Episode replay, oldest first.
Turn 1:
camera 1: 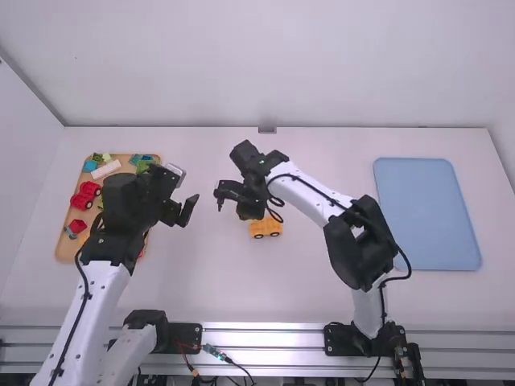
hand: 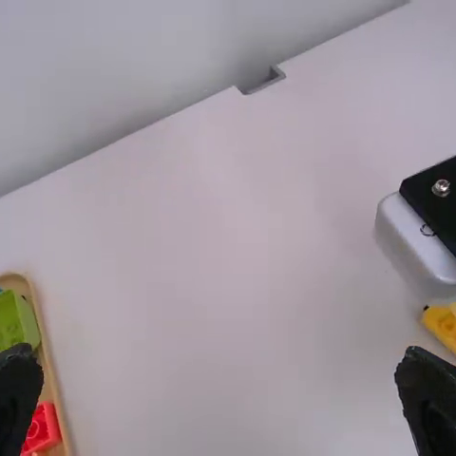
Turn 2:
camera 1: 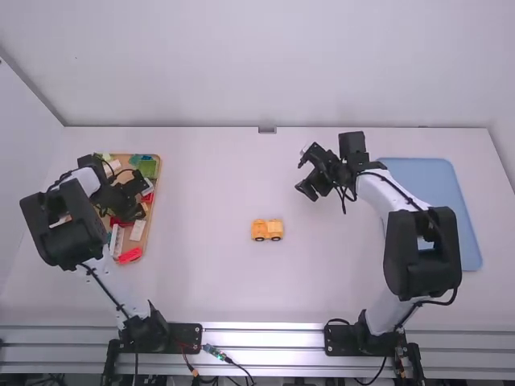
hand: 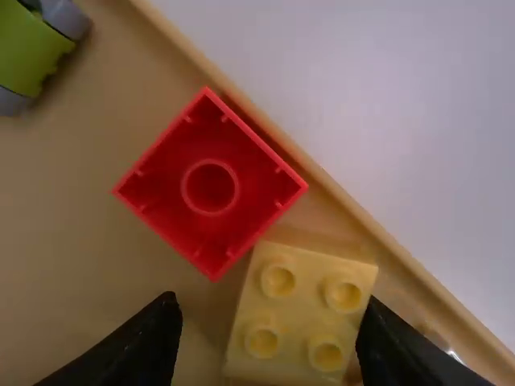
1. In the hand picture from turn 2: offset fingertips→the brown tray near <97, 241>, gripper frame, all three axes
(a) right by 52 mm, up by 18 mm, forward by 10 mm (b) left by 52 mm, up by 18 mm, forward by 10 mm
b
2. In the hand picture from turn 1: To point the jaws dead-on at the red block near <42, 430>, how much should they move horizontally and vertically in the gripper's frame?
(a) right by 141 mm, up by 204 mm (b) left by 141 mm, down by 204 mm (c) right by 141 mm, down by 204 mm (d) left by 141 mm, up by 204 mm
b
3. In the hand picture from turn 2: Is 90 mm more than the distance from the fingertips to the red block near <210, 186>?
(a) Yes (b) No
a
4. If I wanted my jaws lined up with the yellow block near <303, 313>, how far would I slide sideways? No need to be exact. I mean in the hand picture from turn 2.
right by 9 mm
